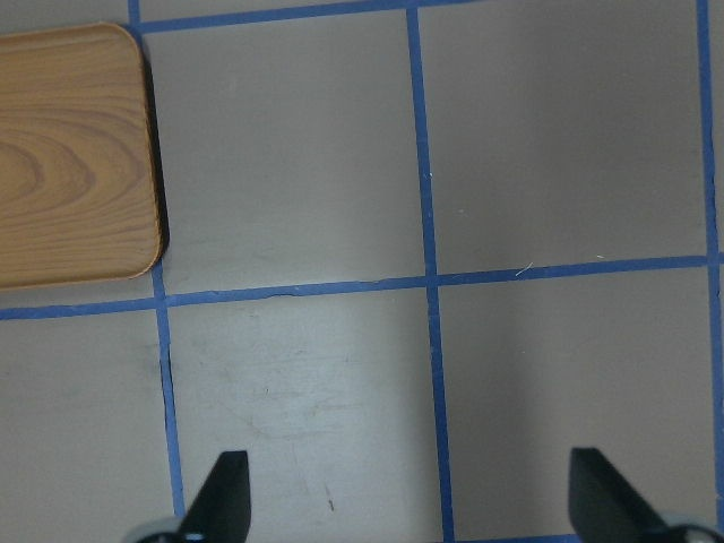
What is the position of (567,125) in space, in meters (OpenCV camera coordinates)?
(0.172, -0.125, 0.449)

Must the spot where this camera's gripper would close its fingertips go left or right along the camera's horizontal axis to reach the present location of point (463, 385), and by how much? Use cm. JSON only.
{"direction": "right", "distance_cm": 7.3}

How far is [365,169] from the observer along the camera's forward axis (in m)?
0.46

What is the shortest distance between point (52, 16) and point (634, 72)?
50.9cm

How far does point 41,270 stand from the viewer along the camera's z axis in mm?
469

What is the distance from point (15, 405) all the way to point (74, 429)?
2.32 inches

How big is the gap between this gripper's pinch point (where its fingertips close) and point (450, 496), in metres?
0.35

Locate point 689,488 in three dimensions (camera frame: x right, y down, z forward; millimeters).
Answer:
(285, 193, 460)

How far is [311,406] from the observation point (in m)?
0.47

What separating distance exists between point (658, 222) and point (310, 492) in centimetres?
38.8

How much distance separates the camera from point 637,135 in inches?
17.60

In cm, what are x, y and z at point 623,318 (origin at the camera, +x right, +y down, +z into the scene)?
(22.4, 4.2, 45.5)

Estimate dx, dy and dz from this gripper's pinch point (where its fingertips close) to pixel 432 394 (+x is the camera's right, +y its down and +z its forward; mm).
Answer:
(47, 51, 304)

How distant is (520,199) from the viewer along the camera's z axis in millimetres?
454

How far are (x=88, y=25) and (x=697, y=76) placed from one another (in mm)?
524

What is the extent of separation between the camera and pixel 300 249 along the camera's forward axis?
0.46 m

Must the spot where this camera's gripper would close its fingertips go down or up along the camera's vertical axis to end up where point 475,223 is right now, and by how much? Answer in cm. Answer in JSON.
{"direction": "up", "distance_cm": 10.0}

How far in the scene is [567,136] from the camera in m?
0.45

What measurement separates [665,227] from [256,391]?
386 mm

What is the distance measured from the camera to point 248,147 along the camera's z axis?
460mm

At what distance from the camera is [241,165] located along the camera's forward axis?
0.46 meters

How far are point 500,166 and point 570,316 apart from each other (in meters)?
0.14
